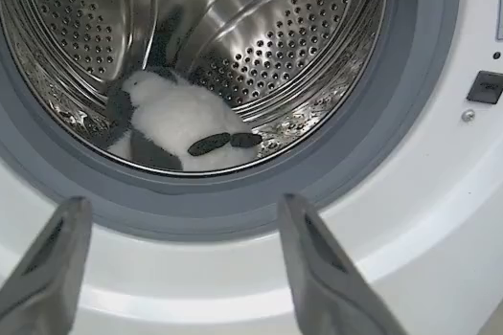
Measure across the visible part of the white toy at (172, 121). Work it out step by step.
Real size ≈ 17.2 cm
Opposite edges: (112, 115), (249, 129)
Size in pixels = √((249 - 112)² + (129 - 115)²) = 138 px
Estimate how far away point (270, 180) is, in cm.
41.1
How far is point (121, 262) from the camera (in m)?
0.415
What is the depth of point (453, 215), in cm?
36.2
